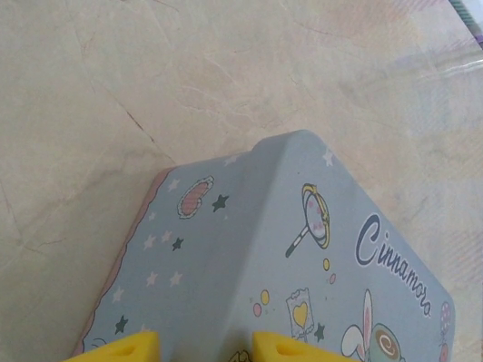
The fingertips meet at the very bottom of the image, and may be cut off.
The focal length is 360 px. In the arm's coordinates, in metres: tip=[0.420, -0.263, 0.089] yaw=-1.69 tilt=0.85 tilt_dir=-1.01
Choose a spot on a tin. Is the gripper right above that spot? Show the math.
Tin: pixel (280, 271)
Going straight down, the gripper lands at: (204, 351)
Error right in the image ≈ 0.019 m
Error up in the image ≈ 0.020 m
Image right, in the arm's axes = (cos(yaw), sin(yaw)) = (cos(-1.69), sin(-1.69)) = (-0.119, -0.993)
Image up, in the arm's axes = (-sin(yaw), cos(yaw)) = (0.993, -0.119)
Move = error right × image right + error up × image up = 0.019 × (-0.119, -0.993) + 0.020 × (0.993, -0.119) = (0.018, -0.021) m
New position = tip + move = (0.420, -0.263) + (0.018, -0.021) = (0.438, -0.284) m
Distance to move = √(0.018² + (-0.021)²) = 0.028 m
Lined up (within 0.02 m)? 0.028 ≥ 0.02, so no
